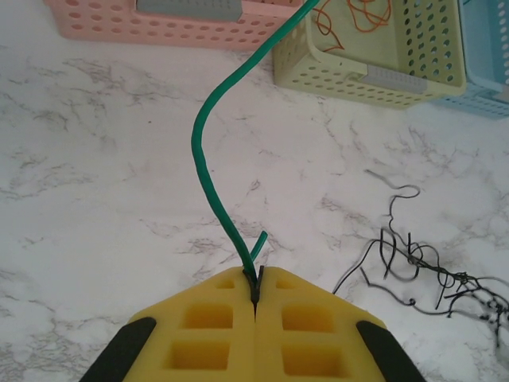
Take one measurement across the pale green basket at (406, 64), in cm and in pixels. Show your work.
Physical size ≈ 21.6 cm
Edges: (273, 54), (462, 54)
Size in pixels = 462 − 273 = 189 px
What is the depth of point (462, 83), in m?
0.341
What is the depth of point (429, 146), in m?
0.430
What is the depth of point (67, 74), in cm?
26.6
